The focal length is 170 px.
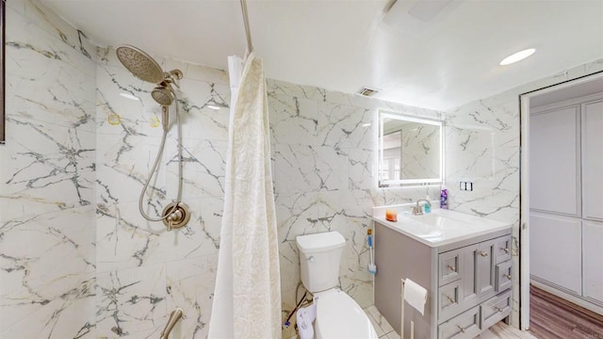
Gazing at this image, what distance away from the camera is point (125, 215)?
1.06 m

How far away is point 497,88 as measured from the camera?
1545 millimetres

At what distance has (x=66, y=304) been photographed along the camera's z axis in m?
0.88

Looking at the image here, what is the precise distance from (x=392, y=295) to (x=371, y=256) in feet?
1.04

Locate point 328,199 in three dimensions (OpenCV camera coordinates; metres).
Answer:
(0.24, 0.27, 1.56)

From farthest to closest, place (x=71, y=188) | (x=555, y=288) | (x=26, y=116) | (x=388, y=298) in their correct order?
(x=555, y=288)
(x=388, y=298)
(x=71, y=188)
(x=26, y=116)

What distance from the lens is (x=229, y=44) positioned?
103 cm

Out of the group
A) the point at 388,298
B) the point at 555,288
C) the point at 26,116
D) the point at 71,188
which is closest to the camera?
the point at 26,116

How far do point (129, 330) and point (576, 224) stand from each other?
12.8 feet

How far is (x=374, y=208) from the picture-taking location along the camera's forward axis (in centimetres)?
171

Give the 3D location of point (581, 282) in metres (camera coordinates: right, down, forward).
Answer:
(2.74, 1.11, 1.69)

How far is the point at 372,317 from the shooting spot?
1.58m

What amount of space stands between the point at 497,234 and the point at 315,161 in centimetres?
164

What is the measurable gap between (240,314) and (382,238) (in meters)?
1.30

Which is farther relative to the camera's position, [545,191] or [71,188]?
[545,191]

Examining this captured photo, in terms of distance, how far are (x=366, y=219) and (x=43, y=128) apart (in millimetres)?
2138

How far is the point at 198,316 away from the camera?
3.87ft

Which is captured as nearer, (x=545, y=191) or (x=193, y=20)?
(x=193, y=20)

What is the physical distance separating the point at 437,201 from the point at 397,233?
103 centimetres

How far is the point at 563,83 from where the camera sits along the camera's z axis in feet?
4.29

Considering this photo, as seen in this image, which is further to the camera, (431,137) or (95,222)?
(431,137)

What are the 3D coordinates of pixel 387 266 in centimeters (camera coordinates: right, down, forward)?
(76, 85, 152)

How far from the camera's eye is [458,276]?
1246 millimetres
